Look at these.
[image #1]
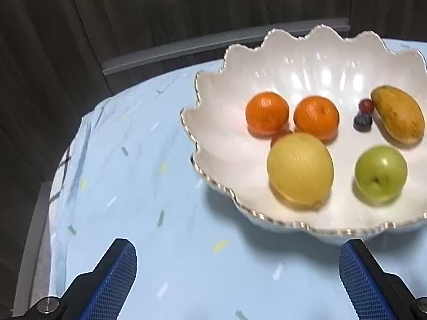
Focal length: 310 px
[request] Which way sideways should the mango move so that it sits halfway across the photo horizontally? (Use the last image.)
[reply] Left
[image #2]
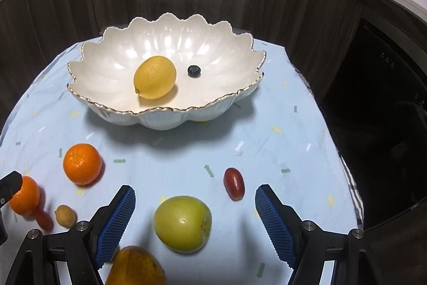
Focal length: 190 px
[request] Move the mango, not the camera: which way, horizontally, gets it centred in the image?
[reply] Right
